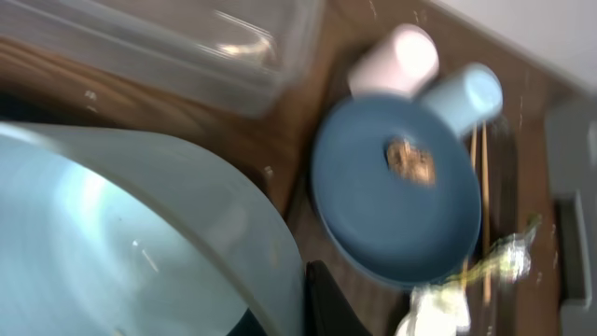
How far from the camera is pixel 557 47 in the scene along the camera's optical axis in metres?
0.52

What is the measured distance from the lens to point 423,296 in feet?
1.01

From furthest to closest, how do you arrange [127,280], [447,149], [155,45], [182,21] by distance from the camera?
[447,149] → [182,21] → [155,45] → [127,280]

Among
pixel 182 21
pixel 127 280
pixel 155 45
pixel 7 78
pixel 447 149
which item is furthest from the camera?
pixel 447 149

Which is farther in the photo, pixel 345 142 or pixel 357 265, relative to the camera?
pixel 345 142

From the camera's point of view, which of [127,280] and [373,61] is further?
[373,61]

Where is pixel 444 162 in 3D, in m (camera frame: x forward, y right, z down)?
(0.353, 0.168, -0.007)

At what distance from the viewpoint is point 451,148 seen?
1.143ft

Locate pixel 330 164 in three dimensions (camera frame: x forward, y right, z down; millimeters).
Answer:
(323, 32, -4)

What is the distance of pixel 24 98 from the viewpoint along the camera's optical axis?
256 mm

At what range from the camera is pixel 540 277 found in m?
0.40

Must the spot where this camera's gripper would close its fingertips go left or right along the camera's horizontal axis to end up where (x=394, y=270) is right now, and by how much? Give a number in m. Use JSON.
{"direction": "right", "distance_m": 0.095}

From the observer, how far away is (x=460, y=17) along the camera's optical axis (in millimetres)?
505

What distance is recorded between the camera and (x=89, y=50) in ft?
0.84

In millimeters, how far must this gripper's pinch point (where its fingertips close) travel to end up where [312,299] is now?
27

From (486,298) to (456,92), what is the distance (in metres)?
0.25

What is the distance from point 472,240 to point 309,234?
0.17 m

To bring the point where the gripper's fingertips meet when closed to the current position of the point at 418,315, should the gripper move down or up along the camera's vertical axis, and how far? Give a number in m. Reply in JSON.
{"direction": "down", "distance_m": 0.113}

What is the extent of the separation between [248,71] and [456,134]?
0.812 ft

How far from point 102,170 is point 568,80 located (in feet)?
2.50

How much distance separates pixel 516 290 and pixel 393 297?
0.19 metres

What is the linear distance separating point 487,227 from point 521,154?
15.5 centimetres

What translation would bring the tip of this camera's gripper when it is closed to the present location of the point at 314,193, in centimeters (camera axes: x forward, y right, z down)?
(20.2, 1.5, -0.9)

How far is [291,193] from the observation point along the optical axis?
1.034ft

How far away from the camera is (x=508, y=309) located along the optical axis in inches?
14.54

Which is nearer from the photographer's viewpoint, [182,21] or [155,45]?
[155,45]

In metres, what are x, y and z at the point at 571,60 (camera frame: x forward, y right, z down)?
(0.536, 0.484, -0.194)
